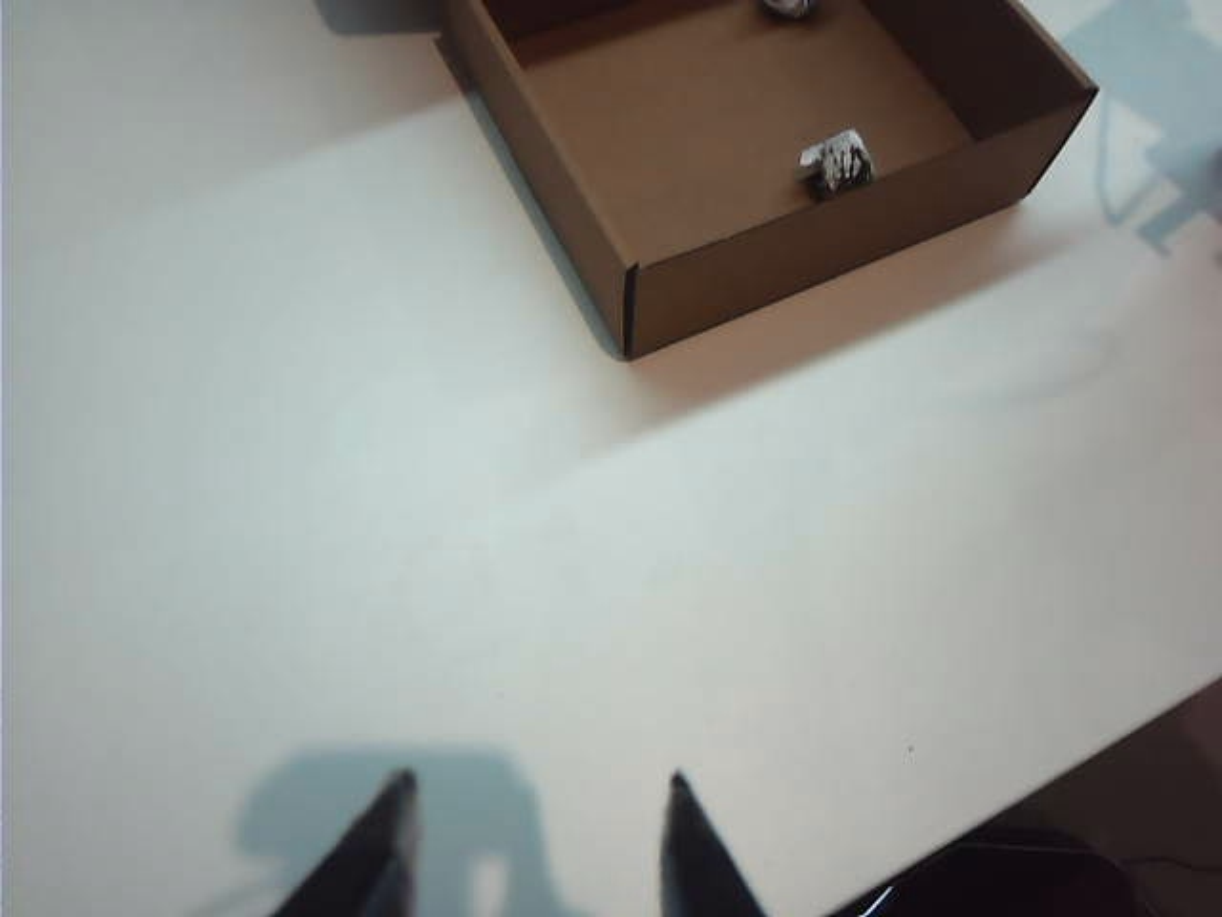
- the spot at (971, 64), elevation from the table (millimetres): 25
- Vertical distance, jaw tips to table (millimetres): 211
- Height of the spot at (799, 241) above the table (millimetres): 41
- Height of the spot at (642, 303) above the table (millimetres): 42
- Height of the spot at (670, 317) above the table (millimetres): 24
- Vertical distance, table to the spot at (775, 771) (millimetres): 0
